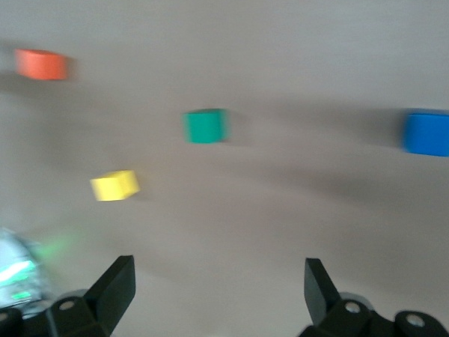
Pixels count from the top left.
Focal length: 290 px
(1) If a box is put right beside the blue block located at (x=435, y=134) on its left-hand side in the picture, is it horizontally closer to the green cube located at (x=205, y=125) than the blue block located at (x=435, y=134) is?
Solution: Yes
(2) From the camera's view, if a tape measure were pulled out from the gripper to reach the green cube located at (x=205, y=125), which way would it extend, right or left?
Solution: Left
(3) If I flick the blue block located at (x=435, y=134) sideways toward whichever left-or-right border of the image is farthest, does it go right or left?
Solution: Left
